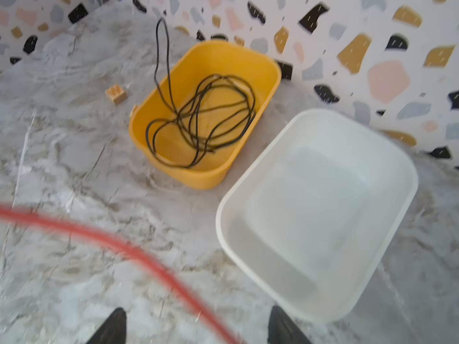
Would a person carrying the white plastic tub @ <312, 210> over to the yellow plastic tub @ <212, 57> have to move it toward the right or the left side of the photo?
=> Left.
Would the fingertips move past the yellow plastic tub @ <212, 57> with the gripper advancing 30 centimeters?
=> No.
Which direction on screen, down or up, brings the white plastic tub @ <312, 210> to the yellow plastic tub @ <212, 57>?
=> Up.
